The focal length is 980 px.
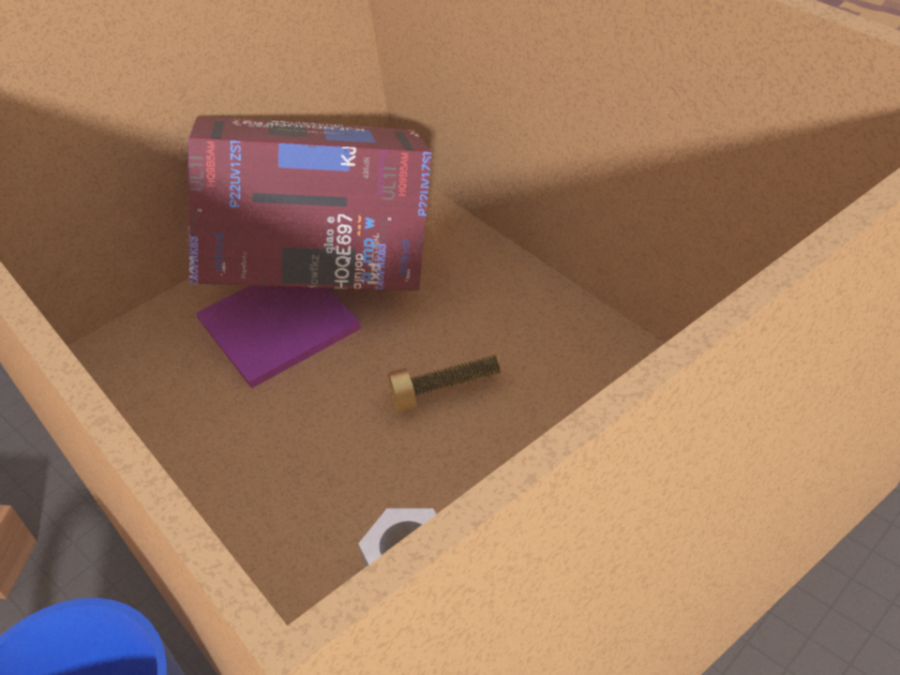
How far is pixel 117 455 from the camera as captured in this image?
24.5 cm

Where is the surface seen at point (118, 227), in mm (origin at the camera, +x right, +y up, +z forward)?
(-196, 65, 576)

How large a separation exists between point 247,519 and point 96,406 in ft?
0.806

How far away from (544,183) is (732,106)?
0.159 meters

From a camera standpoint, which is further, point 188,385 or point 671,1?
point 188,385

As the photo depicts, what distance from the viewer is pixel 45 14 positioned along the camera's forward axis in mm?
486

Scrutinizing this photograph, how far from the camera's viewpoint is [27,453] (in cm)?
54.2

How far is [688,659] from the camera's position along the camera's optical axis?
15.40 inches

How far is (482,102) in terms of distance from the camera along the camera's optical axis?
567 millimetres

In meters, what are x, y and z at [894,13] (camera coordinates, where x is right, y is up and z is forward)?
(0.914, 0.665, 2.005)

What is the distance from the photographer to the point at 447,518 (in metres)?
0.222

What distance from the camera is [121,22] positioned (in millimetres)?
513

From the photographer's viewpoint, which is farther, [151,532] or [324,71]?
[324,71]

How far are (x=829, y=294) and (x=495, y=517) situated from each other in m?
0.130

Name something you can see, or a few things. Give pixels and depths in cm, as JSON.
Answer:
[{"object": "bolt", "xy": [438, 380], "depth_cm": 52.6}]

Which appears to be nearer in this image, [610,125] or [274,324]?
[610,125]

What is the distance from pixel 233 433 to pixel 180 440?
3.0 centimetres

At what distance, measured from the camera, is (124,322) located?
1.987 feet
